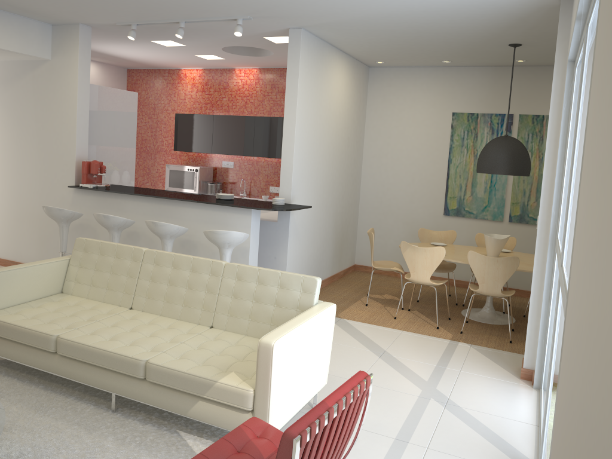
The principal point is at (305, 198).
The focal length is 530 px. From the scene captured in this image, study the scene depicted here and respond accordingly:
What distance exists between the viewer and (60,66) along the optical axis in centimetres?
660

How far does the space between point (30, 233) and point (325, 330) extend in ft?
16.5

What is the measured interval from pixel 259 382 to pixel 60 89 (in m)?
5.18

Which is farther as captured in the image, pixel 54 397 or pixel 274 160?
pixel 274 160

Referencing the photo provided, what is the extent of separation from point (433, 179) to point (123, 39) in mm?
4829

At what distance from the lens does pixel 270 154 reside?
337 inches

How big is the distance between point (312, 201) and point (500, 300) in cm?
292

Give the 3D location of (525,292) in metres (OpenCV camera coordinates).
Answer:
(3.07, 1.32, 7.39)

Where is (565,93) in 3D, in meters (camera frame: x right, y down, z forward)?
(2.03, -0.82, 4.15)

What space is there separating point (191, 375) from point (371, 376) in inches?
49.5

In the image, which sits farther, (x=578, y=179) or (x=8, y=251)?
(x=8, y=251)

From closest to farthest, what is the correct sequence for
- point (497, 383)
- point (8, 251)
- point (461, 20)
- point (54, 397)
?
point (54, 397)
point (497, 383)
point (461, 20)
point (8, 251)

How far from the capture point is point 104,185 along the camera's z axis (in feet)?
21.4

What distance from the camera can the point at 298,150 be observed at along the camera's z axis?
20.1ft

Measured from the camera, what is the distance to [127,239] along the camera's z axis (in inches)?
248

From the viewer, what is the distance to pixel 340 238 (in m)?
7.72

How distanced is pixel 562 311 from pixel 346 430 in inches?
46.5

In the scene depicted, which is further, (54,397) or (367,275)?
(367,275)

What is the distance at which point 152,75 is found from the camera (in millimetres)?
9907

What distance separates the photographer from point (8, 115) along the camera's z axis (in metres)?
7.04

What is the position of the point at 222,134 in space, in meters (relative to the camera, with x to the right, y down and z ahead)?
(-1.41, -1.08, 8.92)

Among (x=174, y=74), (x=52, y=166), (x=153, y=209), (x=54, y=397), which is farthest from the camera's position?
(x=174, y=74)

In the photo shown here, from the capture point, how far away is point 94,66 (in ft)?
30.9
